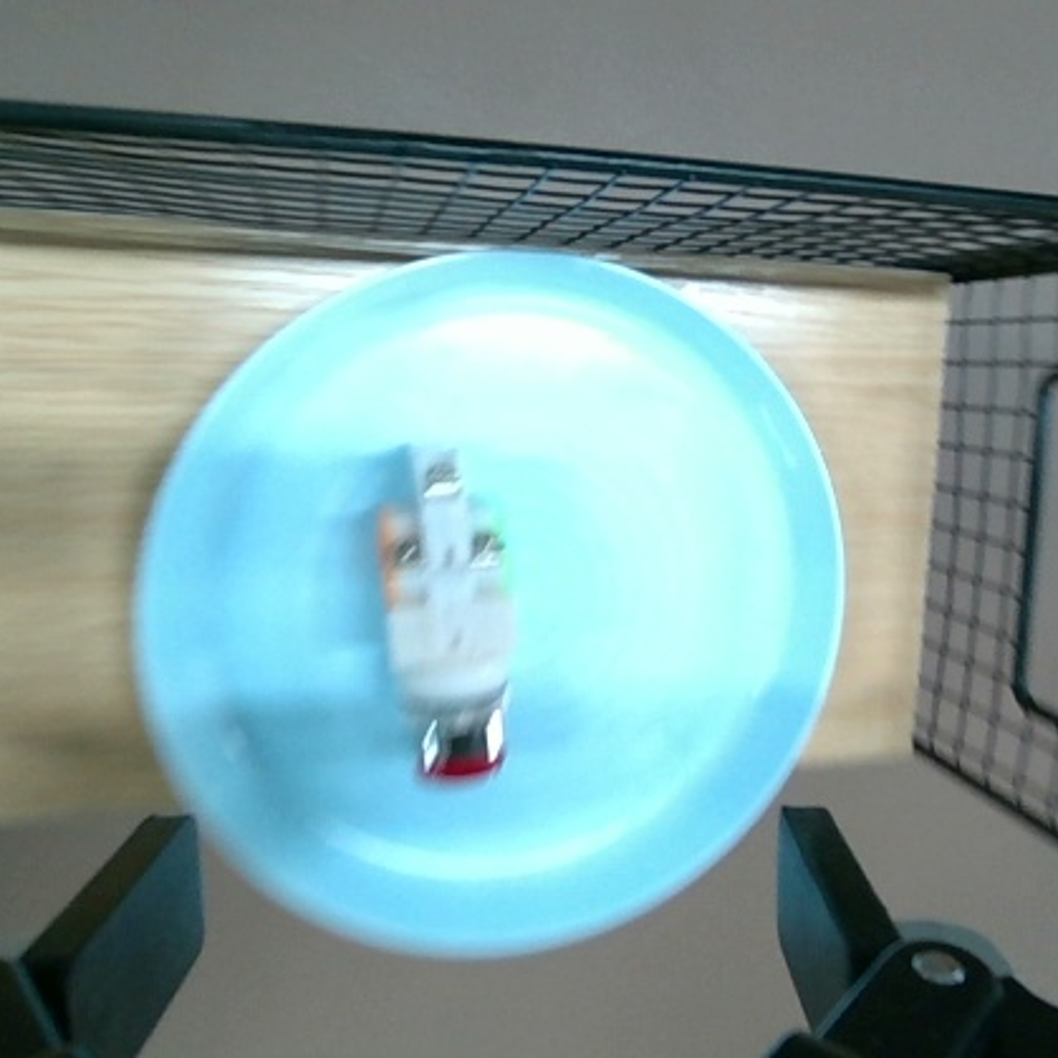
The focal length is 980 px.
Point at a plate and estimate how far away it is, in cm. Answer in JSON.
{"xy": [645, 463], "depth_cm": 27.5}
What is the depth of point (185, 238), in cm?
24.4
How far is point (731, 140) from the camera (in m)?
0.44
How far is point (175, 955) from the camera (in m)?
0.14
